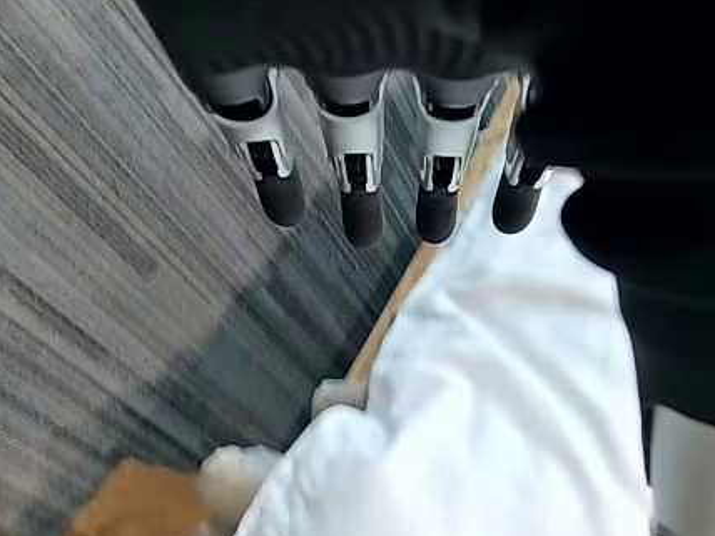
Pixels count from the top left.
(1) Now find how far the surface at 603,439 is from the surface at 483,82.
Options: 9.3 in | 6.6 in
Solution: 9.3 in
(2) What depth does the camera see the surface at 483,82 at?
Options: 4.9 in | 7.1 in | 10.2 in | 3.4 in
Solution: 4.9 in
(3) Pick the farther one: the surface at 388,254 or the surface at 182,164.
Options: the surface at 182,164 | the surface at 388,254
Solution: the surface at 388,254
(4) Find the depth of the surface at 202,2.
Options: 5.1 in | 3.0 in
Solution: 3.0 in
(5) What's the length of the vector from the surface at 34,247 to the surface at 388,254?
Options: 31.5 in | 14.5 in | 21.4 in | 46.4 in
Solution: 21.4 in
(6) Tell me if the surface at 34,247 is nearer to the camera than 40 in.
Options: No | Yes
Solution: Yes
(7) Give me the direct distance from the surface at 542,463 to the surface at 202,2.
Options: 2.3 in | 23.0 in | 10.7 in | 5.0 in
Solution: 10.7 in
(8) Find the distance between the surface at 542,463 and the camera.
Options: 5.1 in | 10.7 in | 22.7 in
Solution: 10.7 in
